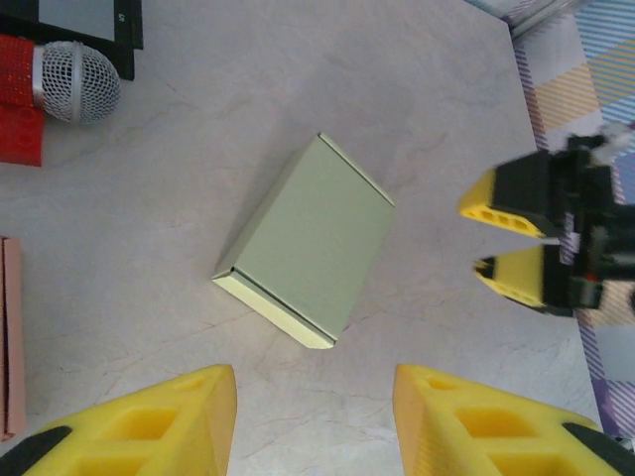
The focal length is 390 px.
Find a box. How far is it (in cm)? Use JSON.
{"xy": [308, 240], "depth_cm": 30.5}
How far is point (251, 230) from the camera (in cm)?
29.3
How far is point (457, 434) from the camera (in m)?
0.06
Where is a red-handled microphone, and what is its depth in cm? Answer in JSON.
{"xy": [74, 81], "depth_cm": 22.9}
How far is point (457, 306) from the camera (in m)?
0.45
